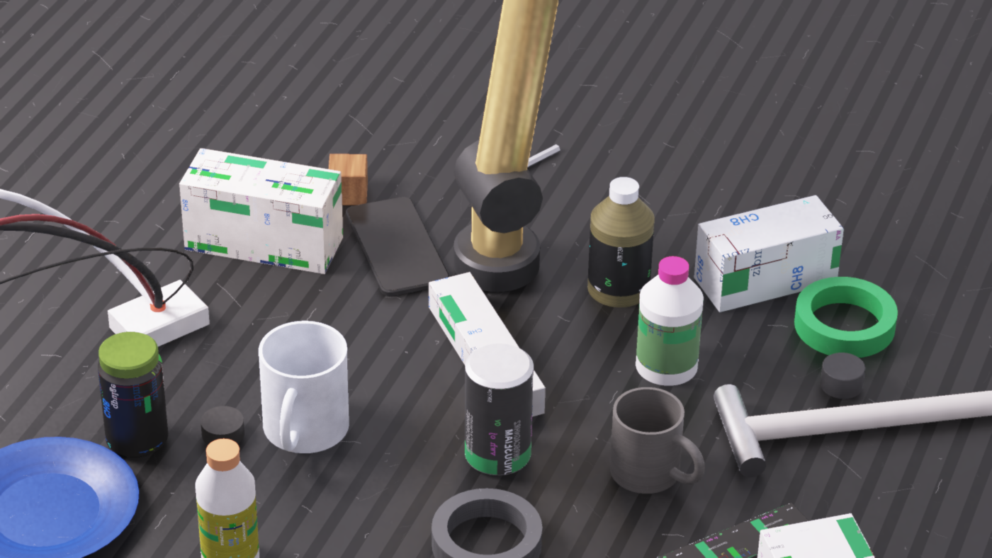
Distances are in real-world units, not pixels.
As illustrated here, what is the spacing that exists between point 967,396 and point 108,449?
2.833ft

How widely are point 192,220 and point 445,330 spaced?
0.309 m

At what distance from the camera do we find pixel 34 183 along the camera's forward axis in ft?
9.541

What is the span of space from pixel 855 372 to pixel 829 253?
17.4 centimetres

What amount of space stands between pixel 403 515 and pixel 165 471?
0.244 meters

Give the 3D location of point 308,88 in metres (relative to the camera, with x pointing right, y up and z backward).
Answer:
(-0.223, 0.227, -3.061)

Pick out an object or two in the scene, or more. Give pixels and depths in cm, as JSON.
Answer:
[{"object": "can", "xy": [498, 408], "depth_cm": 248.3}]

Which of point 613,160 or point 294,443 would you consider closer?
point 294,443

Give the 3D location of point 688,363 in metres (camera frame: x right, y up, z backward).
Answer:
(0.197, -0.087, -2.642)

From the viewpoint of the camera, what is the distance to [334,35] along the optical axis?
3149 millimetres

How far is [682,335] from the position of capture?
261.2 centimetres

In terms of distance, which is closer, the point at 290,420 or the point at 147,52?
the point at 290,420

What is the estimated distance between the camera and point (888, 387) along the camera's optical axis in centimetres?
265.4

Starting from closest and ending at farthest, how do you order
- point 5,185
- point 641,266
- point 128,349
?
point 128,349
point 641,266
point 5,185

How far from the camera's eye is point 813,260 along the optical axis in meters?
2.751

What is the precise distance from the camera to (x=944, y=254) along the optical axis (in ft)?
9.278

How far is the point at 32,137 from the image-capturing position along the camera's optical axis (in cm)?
297.6

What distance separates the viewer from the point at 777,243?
106.96 inches
